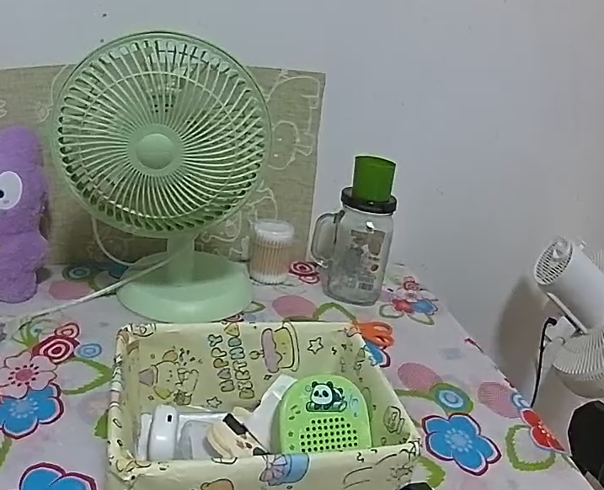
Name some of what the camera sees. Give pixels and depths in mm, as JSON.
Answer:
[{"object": "green desk fan", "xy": [164, 164], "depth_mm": 464}, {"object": "green panda-faced gadget", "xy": [324, 417], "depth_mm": 346}, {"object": "green lid", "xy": [374, 179], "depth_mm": 631}, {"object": "yellow cartoon-print box", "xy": [261, 459], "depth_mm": 270}]

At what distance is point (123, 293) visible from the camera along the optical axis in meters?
0.61

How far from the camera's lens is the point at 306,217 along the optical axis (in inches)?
30.63

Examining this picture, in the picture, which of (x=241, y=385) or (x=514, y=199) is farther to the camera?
(x=514, y=199)

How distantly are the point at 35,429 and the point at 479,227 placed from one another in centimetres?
77.0

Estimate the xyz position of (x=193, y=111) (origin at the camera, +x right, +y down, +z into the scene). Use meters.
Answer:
(-0.093, -0.123, 0.456)

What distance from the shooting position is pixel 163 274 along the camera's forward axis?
0.63 m

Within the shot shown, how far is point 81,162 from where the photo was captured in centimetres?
46.6

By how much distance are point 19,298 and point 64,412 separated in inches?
9.10

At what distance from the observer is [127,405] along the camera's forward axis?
0.33 metres

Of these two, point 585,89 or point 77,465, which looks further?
point 585,89

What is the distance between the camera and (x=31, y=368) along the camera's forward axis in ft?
1.49

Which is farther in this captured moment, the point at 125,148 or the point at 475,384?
the point at 475,384

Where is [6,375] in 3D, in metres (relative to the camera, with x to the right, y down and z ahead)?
(-0.287, 0.125, 0.435)

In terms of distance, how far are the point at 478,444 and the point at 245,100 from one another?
388mm

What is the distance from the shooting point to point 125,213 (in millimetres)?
494

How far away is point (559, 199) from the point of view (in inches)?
36.43

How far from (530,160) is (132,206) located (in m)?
0.71
